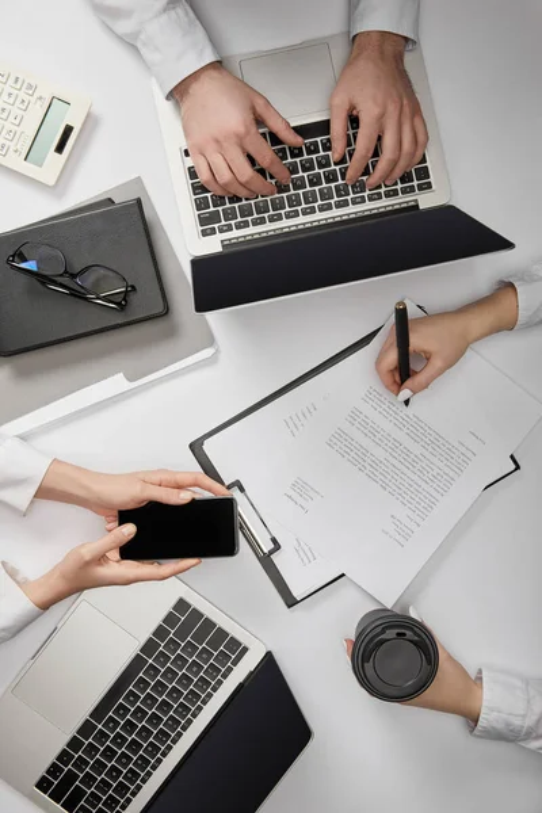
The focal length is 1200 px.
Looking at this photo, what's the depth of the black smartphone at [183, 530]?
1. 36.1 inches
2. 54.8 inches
2
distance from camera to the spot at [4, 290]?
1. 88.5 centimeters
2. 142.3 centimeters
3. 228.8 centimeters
2
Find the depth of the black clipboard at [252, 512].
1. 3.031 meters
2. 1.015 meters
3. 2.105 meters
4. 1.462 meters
4
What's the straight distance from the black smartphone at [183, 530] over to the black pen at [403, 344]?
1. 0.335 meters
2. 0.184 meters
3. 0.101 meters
1
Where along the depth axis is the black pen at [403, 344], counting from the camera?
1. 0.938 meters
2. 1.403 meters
2
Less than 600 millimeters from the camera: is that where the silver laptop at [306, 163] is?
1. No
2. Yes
1
